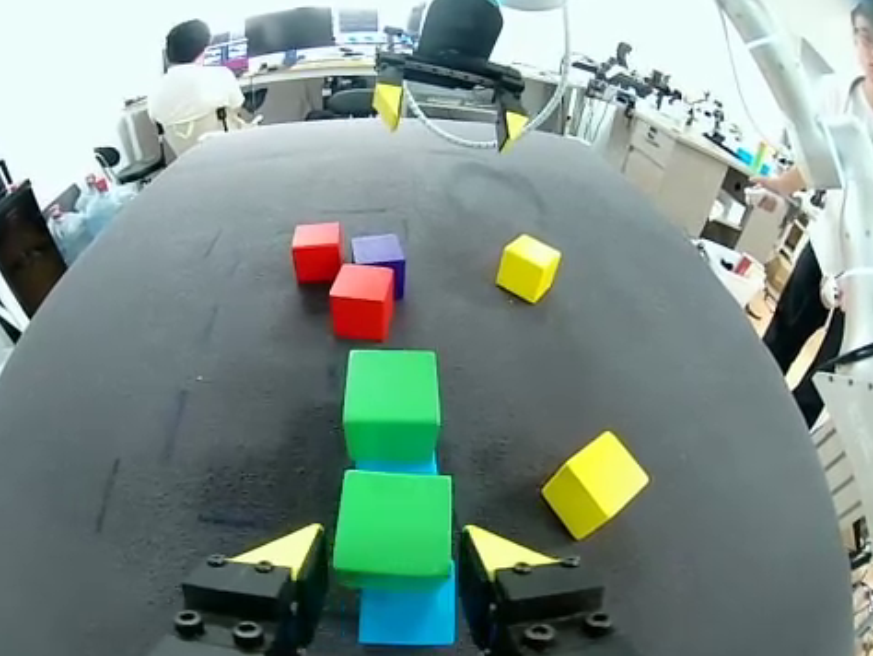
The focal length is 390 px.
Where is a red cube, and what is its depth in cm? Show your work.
Position in the image: (363, 288)
Opposite edges: (358, 338), (364, 266)
Span in pixels = √((364 − 358)² + (338 − 266)²) = 72 px
Real span ≈ 4.0 cm
Depth = focal length × real span ÷ span in pixels = 390 × 4.0 ÷ 72 = 21.7 cm
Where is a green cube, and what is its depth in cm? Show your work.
Position in the image: (393, 386)
Opposite edges: (391, 351), (391, 461)
Span in pixels = 461 − 351 = 110 px
Real span ≈ 3.8 cm
Depth = focal length × real span ÷ span in pixels = 390 × 3.8 ÷ 110 = 13.5 cm
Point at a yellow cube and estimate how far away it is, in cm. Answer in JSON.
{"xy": [588, 491], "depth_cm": 13.3}
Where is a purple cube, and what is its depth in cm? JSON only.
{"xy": [380, 247], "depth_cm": 22.7}
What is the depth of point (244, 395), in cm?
19.5
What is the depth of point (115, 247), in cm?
30.3
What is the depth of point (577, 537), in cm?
14.7
